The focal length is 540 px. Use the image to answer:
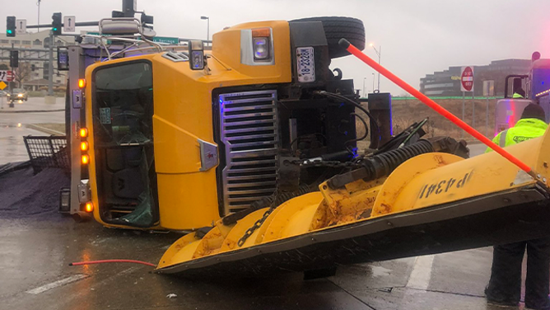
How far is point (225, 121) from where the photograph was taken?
184 inches

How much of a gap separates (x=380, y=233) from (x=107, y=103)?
3.59 m

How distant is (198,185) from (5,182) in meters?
4.88

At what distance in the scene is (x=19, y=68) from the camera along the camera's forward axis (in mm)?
73688

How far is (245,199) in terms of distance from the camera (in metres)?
4.76

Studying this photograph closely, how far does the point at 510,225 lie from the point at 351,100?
266 centimetres

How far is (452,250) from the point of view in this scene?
2.71 metres

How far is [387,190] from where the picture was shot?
2730 millimetres

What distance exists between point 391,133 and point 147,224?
2.41 meters

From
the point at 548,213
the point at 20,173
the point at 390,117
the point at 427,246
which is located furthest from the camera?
the point at 20,173

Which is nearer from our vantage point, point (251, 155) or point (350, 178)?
point (350, 178)

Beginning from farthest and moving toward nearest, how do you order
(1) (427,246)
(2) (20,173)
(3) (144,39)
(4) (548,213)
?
(2) (20,173) → (3) (144,39) → (1) (427,246) → (4) (548,213)

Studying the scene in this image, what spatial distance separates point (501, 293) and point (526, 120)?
157 centimetres

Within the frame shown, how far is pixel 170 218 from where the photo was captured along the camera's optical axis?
192 inches

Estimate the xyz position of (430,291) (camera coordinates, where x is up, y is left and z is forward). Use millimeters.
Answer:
(-1094, -1246, 4344)

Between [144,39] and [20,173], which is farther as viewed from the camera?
[20,173]

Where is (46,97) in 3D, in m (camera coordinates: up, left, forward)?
(4.84, 19.31, 45.72)

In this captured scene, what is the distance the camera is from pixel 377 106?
15.8ft

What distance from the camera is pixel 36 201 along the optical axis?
7.26 meters

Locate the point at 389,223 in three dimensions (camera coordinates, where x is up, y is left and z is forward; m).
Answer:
(-0.31, -0.53, 2.51)

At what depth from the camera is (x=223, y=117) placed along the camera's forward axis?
4.66 metres

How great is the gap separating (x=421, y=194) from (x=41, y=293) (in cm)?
302

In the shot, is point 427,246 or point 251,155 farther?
point 251,155
